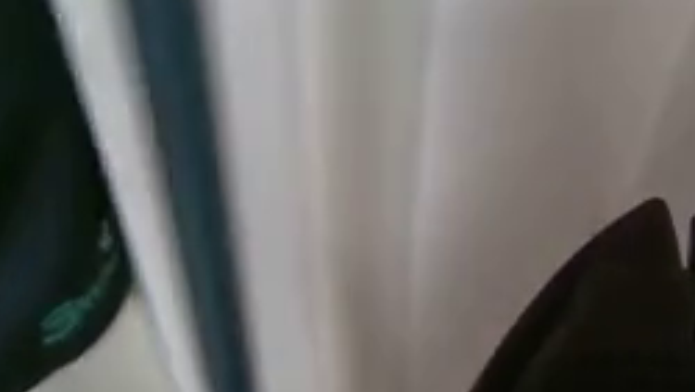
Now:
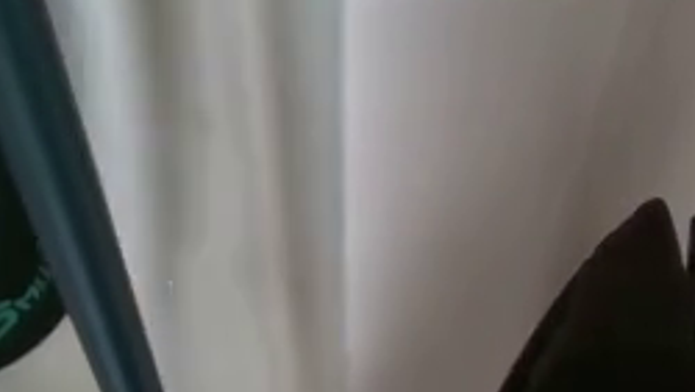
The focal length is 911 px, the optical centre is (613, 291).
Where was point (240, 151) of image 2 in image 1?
[303, 159]
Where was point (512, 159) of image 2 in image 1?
[572, 172]
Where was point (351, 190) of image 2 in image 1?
[420, 199]
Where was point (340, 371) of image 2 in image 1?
[393, 375]
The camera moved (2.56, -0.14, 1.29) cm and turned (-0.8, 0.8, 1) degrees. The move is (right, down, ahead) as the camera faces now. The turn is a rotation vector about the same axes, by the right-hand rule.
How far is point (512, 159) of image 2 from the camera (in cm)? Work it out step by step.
Same point in image 1: (572, 172)
Lens distortion: small
Corrected for the turn = (572, 172) rotated by (0.8, -0.8, -1) degrees = (557, 160)
Shift in x = 557 - 512 = 45 px
Pixels from centre = 557 - 613 = -56 px
Depth = (focal length × move right - pixels from centre × move ahead) / shift = (911 × 2.56 - (-56) × 1.29) / 45 = (2332.16 - (-72.24)) / 45 = 2404.4 / 45 = 53.4 cm
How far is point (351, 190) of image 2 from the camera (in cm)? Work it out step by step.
Same point in image 1: (420, 199)
Lens distortion: small
Corrected for the turn = (420, 199) rotated by (0.8, -0.8, -1) degrees = (405, 189)
Shift in x = 405 - 351 = 54 px
Pixels from centre = 405 - 613 = -208 px
Depth = (focal length × move right - pixels from centre × move ahead) / shift = (911 × 2.56 - (-208) × 1.29) / 54 = (2332.16 - (-268.32)) / 54 = 2600.48 / 54 = 48.2 cm
